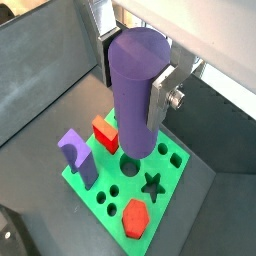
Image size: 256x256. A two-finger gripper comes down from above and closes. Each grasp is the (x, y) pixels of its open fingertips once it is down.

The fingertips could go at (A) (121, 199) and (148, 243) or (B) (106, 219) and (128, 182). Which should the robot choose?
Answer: A

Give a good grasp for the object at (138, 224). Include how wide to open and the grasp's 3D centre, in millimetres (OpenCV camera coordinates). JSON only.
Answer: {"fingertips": [[118, 210], [151, 230]], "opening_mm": 70, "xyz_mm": [19, 139, 312]}

